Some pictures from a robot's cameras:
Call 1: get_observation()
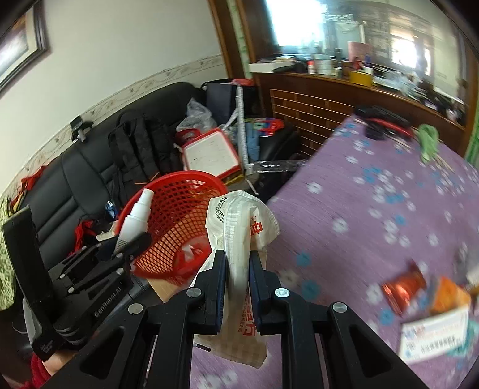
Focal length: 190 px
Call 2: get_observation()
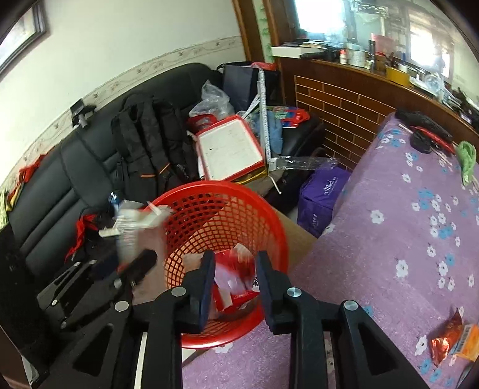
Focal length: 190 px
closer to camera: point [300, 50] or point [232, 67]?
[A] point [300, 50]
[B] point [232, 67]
A

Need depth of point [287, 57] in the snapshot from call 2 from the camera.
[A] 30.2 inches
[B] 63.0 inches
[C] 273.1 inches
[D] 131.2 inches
A

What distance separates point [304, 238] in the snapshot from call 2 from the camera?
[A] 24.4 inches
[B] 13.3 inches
B

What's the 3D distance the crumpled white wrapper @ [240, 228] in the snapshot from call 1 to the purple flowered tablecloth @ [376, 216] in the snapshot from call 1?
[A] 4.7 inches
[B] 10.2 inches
B

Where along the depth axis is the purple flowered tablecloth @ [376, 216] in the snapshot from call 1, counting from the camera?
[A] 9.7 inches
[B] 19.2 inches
A

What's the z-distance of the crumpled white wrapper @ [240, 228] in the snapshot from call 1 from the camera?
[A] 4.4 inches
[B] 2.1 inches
A

